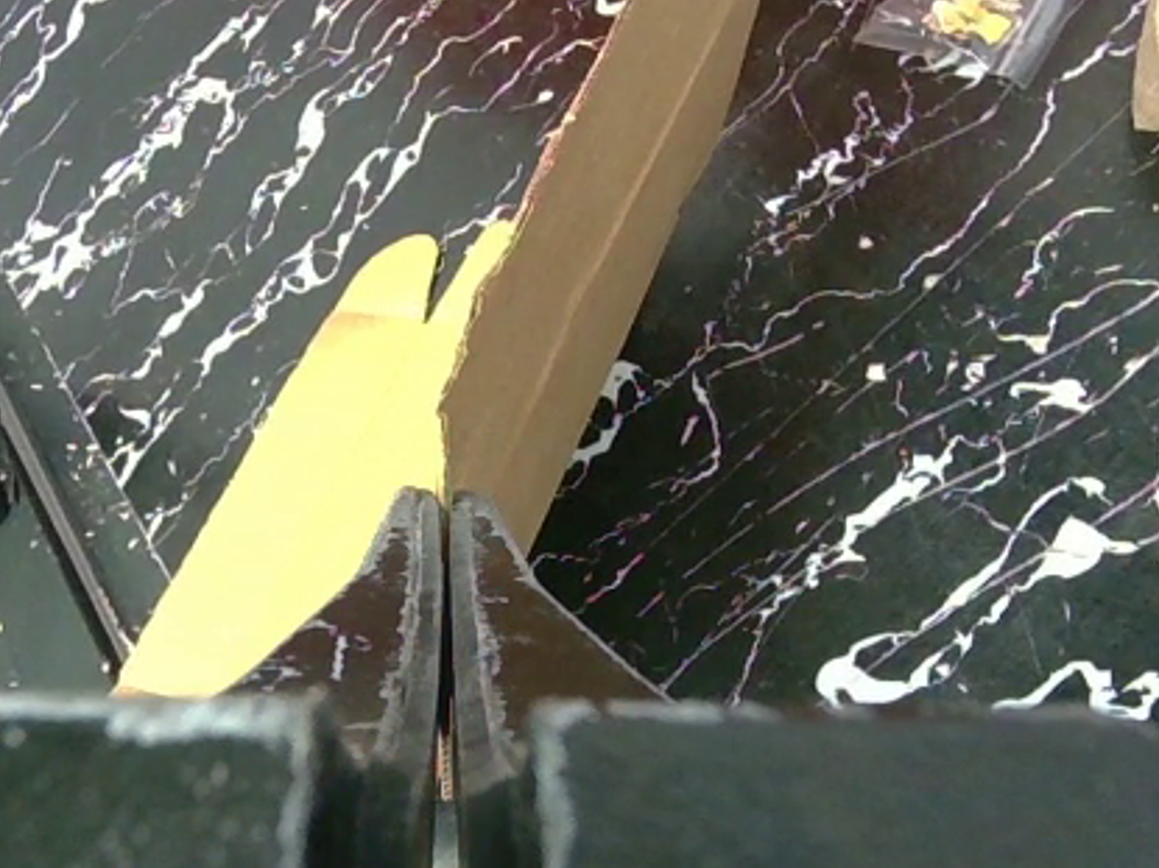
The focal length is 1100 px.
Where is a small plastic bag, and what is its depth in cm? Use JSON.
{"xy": [976, 26], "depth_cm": 38.2}
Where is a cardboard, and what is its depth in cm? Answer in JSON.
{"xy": [386, 411], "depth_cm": 43.1}
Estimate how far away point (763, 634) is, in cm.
34.8
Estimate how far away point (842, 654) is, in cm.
33.5
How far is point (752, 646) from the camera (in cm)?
34.8
